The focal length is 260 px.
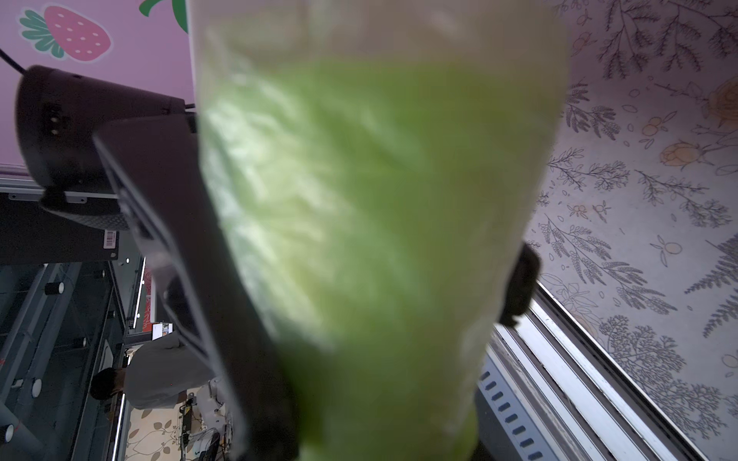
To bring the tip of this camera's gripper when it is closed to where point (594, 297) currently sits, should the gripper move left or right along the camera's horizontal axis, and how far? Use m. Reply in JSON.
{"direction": "right", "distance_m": 0.207}

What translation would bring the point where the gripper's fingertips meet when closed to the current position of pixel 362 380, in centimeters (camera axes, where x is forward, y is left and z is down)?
(-3.7, 0.1, -1.8)

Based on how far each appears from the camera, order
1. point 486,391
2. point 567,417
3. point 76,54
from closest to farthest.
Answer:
point 567,417 < point 486,391 < point 76,54

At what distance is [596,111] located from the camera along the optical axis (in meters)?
0.233

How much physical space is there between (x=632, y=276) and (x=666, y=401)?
8.8 cm

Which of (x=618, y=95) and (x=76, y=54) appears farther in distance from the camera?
(x=76, y=54)

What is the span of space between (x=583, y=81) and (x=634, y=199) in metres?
0.111

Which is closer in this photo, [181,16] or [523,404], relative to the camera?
[523,404]

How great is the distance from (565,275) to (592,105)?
150 mm

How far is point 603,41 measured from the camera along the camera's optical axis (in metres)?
0.229

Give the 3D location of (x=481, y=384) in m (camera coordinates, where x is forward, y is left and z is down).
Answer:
(0.320, -0.145, 0.183)

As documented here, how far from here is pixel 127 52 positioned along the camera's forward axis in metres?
0.418

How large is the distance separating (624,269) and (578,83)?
0.536 ft

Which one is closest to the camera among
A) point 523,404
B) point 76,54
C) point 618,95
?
point 618,95

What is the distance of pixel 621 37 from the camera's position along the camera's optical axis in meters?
0.219

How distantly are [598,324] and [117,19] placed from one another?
711 millimetres

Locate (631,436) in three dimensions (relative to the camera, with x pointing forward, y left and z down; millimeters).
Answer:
(212, -220, 162)

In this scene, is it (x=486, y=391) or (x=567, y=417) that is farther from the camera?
(x=486, y=391)

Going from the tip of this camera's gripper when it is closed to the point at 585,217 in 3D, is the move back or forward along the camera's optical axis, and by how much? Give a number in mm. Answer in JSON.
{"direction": "forward", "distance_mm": 144}

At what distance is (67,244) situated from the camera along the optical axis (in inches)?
22.96

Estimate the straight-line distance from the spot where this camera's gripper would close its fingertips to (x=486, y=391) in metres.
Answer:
0.297

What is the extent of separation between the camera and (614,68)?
0.223m

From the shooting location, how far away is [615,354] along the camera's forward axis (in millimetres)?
221

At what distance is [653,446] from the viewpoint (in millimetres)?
202

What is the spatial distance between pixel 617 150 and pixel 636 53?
0.240ft

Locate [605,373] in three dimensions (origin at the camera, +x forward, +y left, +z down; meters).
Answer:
(0.226, -0.212, 0.121)

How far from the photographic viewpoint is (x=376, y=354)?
0.061m
